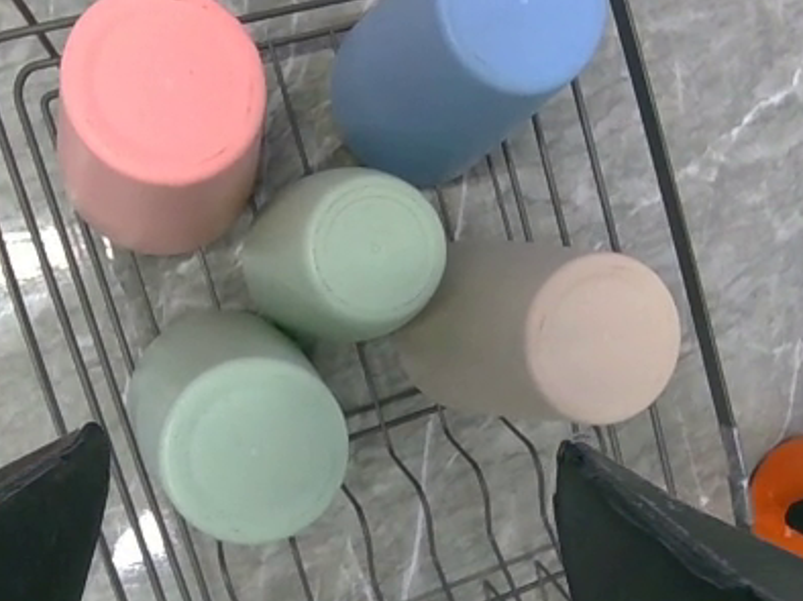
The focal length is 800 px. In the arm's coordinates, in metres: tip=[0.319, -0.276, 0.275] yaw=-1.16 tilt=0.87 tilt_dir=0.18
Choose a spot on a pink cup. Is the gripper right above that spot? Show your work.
Pink cup: at (164, 78)
Going straight down, the gripper lands at: (256, 403)
Gap right in the image ≈ -0.028 m
Gap up in the image ≈ 0.097 m
Image right, in the arm's axes = (cos(yaw), sin(yaw)) = (cos(-1.16), sin(-1.16)) = (0.399, -0.917)
Image up, in the arm's axes = (-sin(yaw), cos(yaw)) = (0.917, 0.399)
Move = gap right * image right + gap up * image up = -0.028 * (0.399, -0.917) + 0.097 * (0.917, 0.399) = (0.078, 0.064) m
Goal = tip + move = (0.319, -0.276) + (0.078, 0.064) = (0.397, -0.212) m
Length of the move = sqrt(0.078^2 + 0.064^2) = 0.101 m
Lined up (within 0.02 m)? 0.101 >= 0.02, so no
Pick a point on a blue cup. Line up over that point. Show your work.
Blue cup: at (461, 53)
Going straight down, the gripper lands at: (256, 403)
Gap right in the image ≈ 0.065 m
Gap up in the image ≈ 0.112 m
Image right, in the arm's axes = (cos(yaw), sin(yaw)) = (cos(-1.16), sin(-1.16)) = (0.399, -0.917)
Image up, in the arm's axes = (-sin(yaw), cos(yaw)) = (0.917, 0.399)
Move = gap right * image right + gap up * image up = 0.065 * (0.399, -0.917) + 0.112 * (0.917, 0.399) = (0.129, -0.015) m
Goal = tip + move = (0.319, -0.276) + (0.129, -0.015) = (0.448, -0.291) m
Length of the move = sqrt(0.129^2 + (-0.015)^2) = 0.130 m
Lined up to begin with (within 0.02 m)? 0.130 >= 0.02, so no
